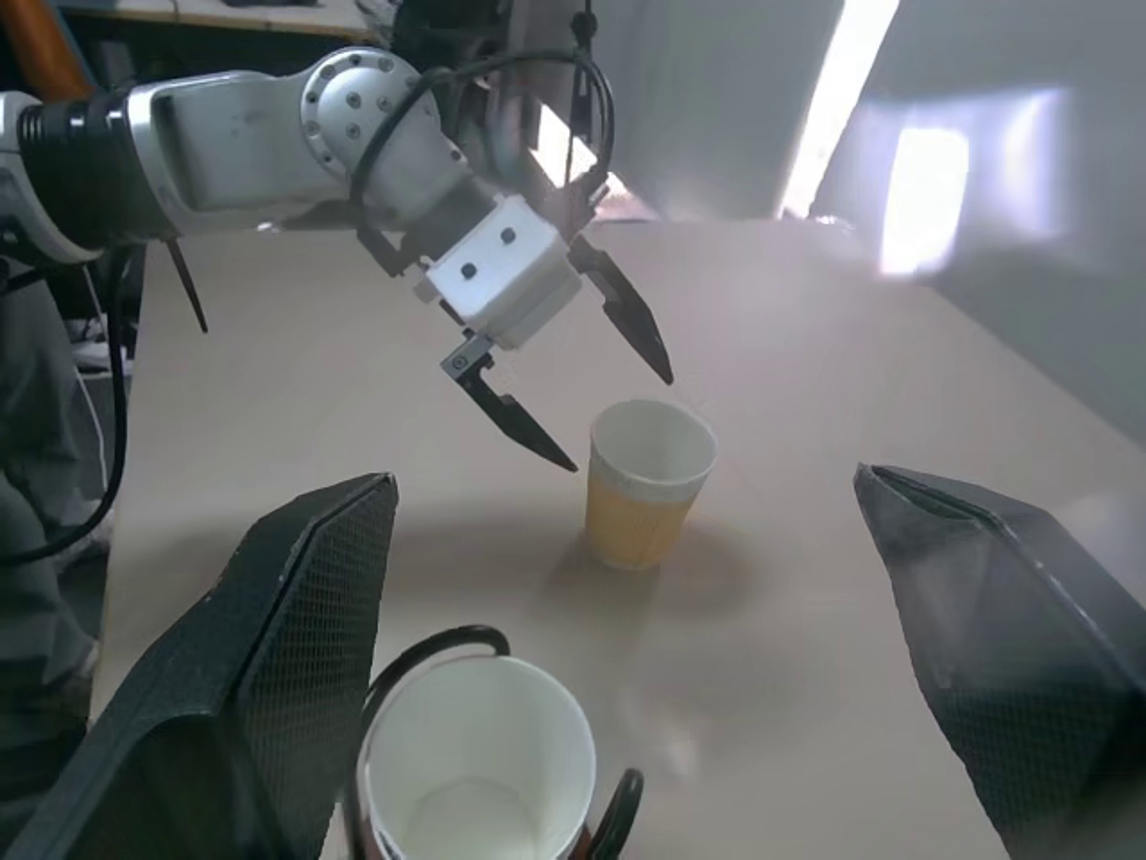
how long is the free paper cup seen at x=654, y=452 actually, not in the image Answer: That's around 102 millimeters.
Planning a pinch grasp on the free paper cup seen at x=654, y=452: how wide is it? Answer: Best guess: 61 millimeters.
